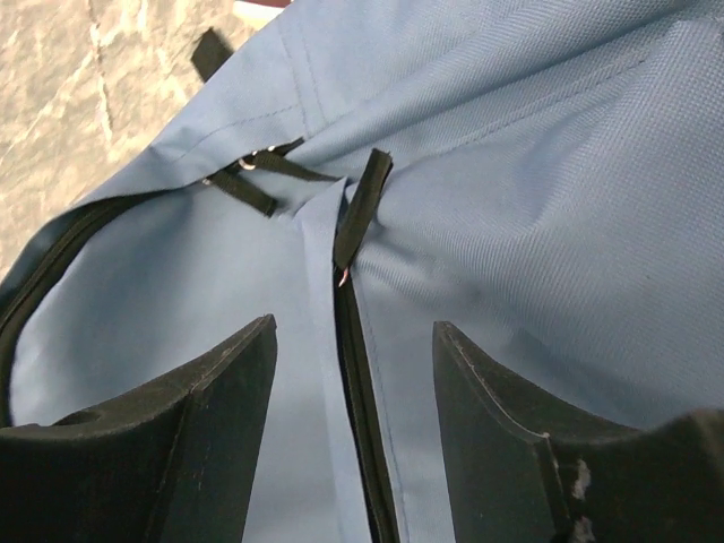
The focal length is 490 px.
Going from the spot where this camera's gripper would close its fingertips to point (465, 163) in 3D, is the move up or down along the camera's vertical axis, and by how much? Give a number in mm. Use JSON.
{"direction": "up", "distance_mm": 58}

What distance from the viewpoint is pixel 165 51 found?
0.314m

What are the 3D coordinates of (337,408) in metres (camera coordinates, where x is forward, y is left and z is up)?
(0.182, 0.009, -0.051)

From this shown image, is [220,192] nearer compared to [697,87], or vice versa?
[697,87]

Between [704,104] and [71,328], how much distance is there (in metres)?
0.269

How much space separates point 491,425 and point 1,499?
0.062 meters

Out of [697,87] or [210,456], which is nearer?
[210,456]

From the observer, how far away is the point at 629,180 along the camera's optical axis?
0.134 m

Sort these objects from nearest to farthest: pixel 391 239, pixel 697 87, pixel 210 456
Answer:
pixel 210 456, pixel 697 87, pixel 391 239

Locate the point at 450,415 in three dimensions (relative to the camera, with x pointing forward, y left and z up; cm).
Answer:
(11.3, -2.1, -3.3)

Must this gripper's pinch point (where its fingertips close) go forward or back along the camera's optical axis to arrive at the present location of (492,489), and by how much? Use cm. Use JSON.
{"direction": "back", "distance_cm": 7.4}

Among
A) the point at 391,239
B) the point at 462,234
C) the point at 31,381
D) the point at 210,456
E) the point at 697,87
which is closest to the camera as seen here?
the point at 210,456

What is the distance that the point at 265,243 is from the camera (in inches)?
9.87

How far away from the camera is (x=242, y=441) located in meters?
0.113

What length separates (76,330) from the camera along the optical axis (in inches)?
9.59

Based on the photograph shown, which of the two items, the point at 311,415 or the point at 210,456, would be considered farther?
the point at 311,415

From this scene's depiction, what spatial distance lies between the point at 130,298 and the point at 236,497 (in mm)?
179

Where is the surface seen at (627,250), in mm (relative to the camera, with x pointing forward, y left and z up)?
(136, -75, 6)

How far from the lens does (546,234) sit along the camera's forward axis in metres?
0.144

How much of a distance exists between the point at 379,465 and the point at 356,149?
0.422 feet

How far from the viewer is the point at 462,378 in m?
0.101

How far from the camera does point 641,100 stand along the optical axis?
131 millimetres

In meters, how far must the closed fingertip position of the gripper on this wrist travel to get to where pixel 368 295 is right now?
0.041

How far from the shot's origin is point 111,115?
1.083ft

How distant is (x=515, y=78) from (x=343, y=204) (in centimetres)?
8.3

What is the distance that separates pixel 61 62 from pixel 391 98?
0.926 ft

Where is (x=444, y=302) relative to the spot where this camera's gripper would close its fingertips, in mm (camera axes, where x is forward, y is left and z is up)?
(31, -33, 7)
